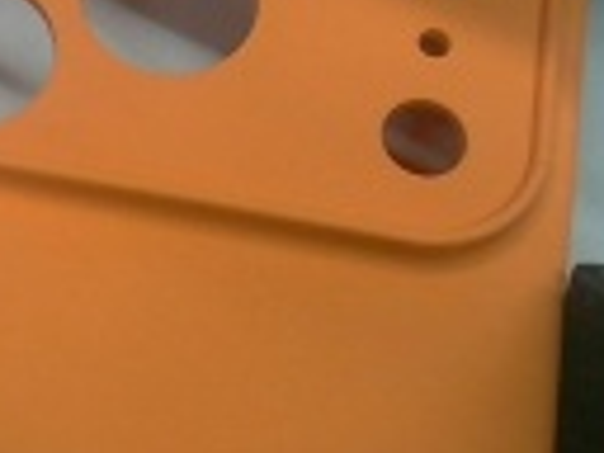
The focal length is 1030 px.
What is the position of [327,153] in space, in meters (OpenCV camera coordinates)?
(0.002, -0.006, 0.097)

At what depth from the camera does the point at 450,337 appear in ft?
0.310

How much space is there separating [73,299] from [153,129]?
0.057 ft

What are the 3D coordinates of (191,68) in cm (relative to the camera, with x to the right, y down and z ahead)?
(-1.2, -1.6, 10.7)

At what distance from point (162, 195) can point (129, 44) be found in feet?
0.070

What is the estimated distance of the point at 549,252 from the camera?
0.329 feet

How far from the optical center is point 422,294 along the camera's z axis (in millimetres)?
96

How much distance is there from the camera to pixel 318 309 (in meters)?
0.093

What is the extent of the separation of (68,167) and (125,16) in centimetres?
2.3

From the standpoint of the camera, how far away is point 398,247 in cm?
9.7

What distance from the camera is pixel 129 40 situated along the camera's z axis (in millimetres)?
106

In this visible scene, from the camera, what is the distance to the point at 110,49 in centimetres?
10.5

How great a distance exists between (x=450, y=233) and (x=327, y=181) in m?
0.012

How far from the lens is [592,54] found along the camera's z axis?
125 mm

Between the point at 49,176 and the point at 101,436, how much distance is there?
25 millimetres

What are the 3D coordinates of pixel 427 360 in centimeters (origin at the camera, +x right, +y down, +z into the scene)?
(1.0, 1.2, 9.4)

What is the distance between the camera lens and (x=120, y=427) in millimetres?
79
